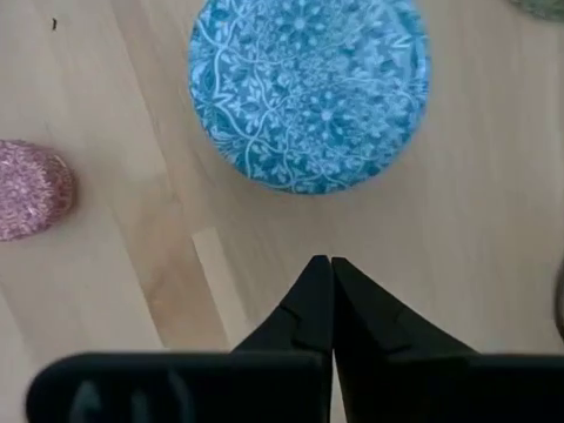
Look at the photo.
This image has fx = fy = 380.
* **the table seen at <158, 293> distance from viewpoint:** 11.3 in
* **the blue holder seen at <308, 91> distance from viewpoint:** 3.4 in
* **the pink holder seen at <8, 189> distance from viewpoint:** 9.2 in
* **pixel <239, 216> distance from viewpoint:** 11.1 in
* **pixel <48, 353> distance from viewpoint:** 11.4 in
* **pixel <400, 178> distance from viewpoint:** 5.5 in
